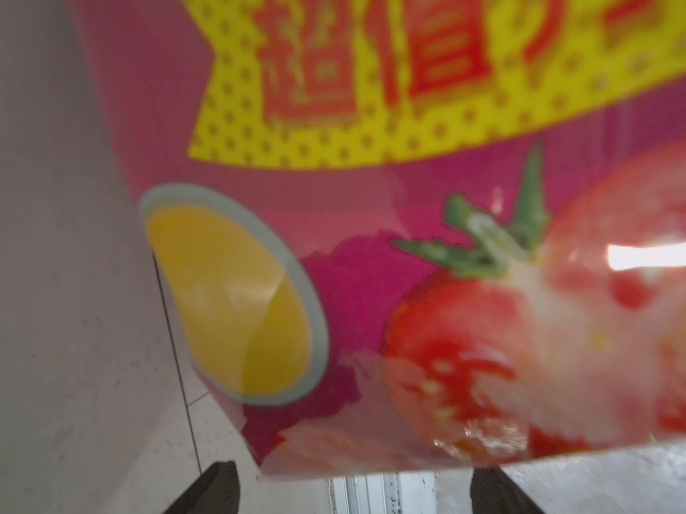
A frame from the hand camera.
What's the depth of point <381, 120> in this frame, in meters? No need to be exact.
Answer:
0.05 meters.
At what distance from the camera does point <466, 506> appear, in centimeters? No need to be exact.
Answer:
14 centimeters.
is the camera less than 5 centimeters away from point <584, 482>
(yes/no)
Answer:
No.
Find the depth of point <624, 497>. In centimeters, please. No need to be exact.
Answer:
11 centimeters.
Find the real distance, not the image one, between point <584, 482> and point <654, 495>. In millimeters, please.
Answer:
20 millimeters.
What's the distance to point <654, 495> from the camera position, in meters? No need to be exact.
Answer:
0.11 meters.
